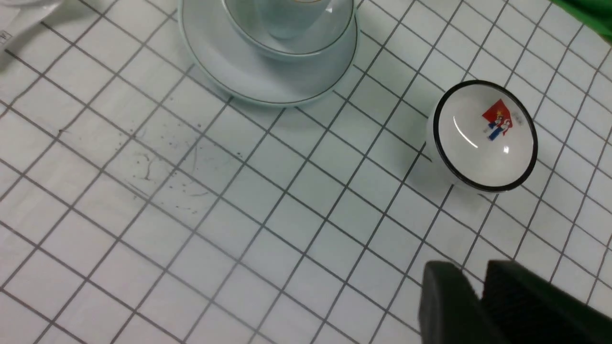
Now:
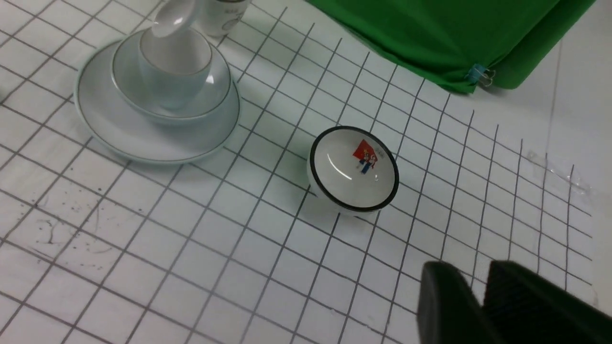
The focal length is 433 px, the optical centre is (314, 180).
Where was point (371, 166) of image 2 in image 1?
[502, 133]
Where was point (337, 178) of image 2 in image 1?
[460, 144]
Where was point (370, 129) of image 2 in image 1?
[505, 83]
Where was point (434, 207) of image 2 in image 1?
[566, 189]
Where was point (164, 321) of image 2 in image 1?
[253, 278]
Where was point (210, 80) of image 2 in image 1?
[329, 8]
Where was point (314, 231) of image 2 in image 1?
[422, 202]
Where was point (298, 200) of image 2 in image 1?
[407, 162]
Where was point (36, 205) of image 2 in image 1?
[134, 136]
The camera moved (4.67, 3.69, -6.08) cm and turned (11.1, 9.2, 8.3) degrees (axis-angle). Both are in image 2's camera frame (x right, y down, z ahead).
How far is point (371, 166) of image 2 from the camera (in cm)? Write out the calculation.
Match in image 1: (502, 133)
Lens distortion: small
With the camera's turn undone = (502, 133) rotated by (-11.1, -9.2, -8.3) degrees = (421, 197)
Shift in x = 421 − 371 = 50 px
Pixels from centre = 421 − 314 = 107 px
Depth = (focal length × move right − pixels from centre × move ahead) ÷ shift = (433 × 4.67 − 107 × (-6.08)) ÷ 50 = (2022.11 − (-650.56)) ÷ 50 = 2672.67 ÷ 50 = 53.5 cm
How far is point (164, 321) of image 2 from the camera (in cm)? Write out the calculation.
Match in image 1: (253, 278)
Lens distortion: small
With the camera's turn undone = (253, 278) rotated by (-11.1, -9.2, -8.3) degrees = (196, 391)
Shift in y = 391 − 321 = 70 px
Pixels from centre = 391 − 180 = 211 px
Depth = (focal length × move down − pixels from centre × move ahead) ÷ shift = (433 × 3.69 − 211 × (-6.08)) ÷ 70 = (1597.77 − (-1282.88)) ÷ 70 = 2880.65 ÷ 70 = 41.2 cm
